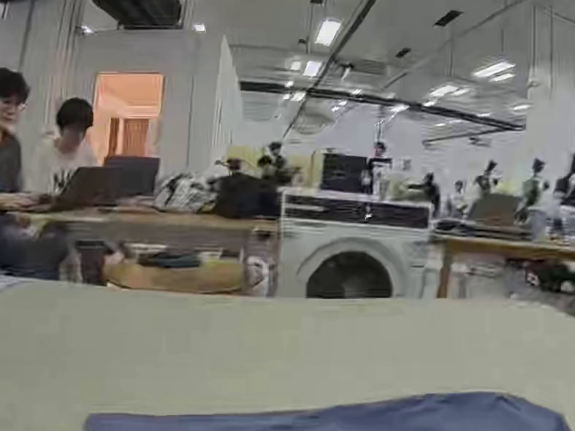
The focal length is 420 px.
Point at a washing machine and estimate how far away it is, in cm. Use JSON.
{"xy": [347, 246], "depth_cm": 155.7}
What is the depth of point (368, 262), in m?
1.617
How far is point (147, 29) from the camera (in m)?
5.365
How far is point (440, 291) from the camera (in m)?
1.703
